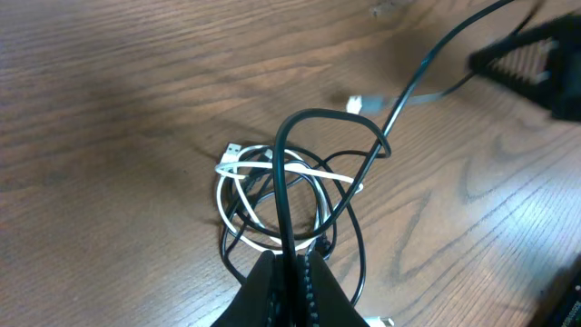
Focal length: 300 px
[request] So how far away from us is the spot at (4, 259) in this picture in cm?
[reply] about 20.0 cm
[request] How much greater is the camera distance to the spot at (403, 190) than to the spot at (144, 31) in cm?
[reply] about 5.6 cm
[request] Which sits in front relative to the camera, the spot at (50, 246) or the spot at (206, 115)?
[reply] the spot at (50, 246)
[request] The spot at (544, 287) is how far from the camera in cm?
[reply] about 36.3 cm
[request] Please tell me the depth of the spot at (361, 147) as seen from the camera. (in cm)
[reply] about 32.1 cm
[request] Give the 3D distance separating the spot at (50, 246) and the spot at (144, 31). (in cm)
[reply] about 19.6 cm
